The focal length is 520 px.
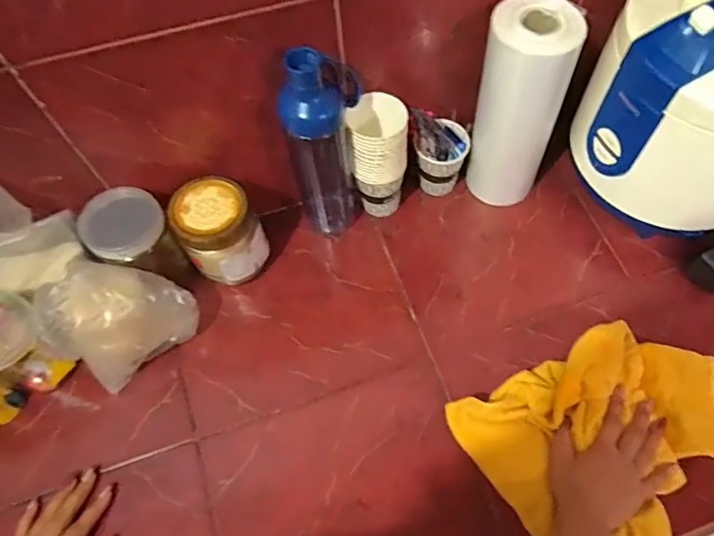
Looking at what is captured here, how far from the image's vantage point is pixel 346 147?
640 mm

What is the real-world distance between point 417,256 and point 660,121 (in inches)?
13.20

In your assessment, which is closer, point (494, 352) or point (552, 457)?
point (552, 457)

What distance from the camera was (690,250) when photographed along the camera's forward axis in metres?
0.689

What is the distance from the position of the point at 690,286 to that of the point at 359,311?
1.497 ft

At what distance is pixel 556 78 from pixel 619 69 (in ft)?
0.235

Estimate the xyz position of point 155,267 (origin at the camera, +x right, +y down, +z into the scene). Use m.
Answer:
(-0.238, 0.002, 0.662)

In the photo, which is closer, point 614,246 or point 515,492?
point 515,492

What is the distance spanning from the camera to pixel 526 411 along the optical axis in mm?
590

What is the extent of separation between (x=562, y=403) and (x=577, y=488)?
0.311 feet

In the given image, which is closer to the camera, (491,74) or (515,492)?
(515,492)

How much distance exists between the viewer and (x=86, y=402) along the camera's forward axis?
2.187 feet

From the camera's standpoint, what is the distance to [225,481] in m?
0.606

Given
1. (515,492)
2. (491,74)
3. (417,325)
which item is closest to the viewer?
(515,492)

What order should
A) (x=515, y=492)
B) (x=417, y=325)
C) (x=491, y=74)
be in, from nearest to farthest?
(x=515, y=492) → (x=491, y=74) → (x=417, y=325)

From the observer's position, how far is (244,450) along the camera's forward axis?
2.053 ft

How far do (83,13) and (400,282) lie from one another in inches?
17.04

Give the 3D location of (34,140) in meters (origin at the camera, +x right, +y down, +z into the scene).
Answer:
(-0.328, -0.129, 0.591)

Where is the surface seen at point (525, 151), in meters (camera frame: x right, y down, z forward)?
(0.216, -0.147, 0.660)

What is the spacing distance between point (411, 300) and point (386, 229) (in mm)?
121

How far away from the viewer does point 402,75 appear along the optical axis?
66.5 centimetres

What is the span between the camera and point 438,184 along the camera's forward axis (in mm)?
760

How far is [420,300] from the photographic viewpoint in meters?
0.695
